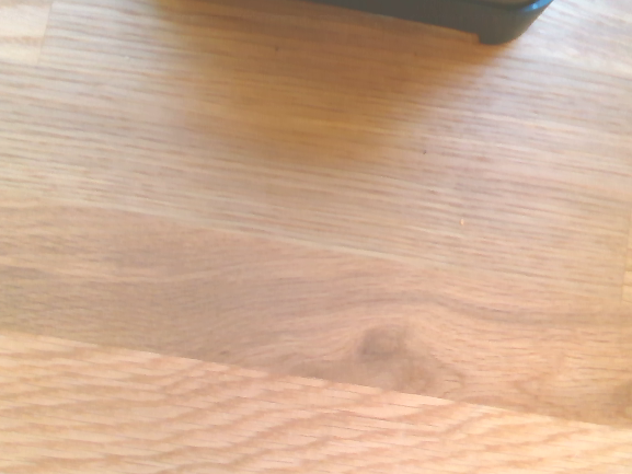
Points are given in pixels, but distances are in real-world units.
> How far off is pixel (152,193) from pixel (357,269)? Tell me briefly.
Best guess: 8.5 cm.
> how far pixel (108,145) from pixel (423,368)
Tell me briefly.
Straight line: 15.0 cm.
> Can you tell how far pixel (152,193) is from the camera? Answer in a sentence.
The depth is 25.6 cm.
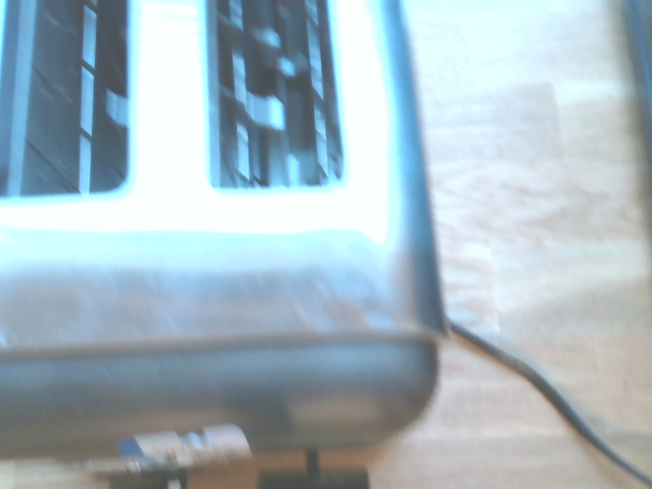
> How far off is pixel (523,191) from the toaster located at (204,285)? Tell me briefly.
Best guess: 25.9 cm.
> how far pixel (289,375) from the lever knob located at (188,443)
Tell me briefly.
Straight line: 3.1 cm.
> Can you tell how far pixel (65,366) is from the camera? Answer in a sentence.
The depth is 15.2 cm.
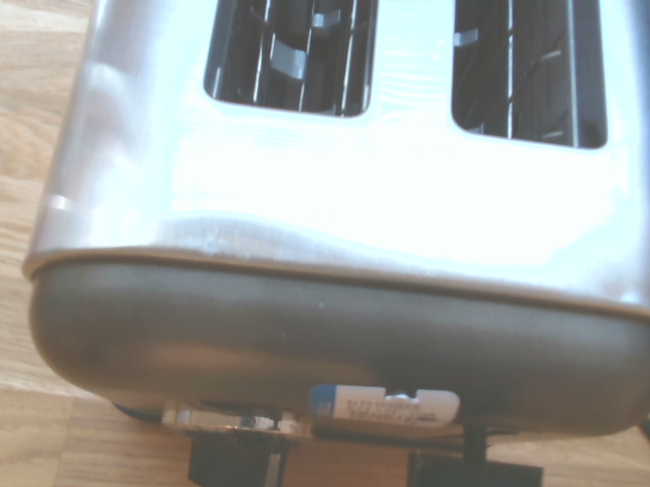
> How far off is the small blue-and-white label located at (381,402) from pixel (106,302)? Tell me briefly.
Best guess: 6.2 cm.
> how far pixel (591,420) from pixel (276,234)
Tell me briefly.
Straight line: 8.1 cm.
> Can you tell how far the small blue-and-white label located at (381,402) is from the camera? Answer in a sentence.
The depth is 13.3 cm.
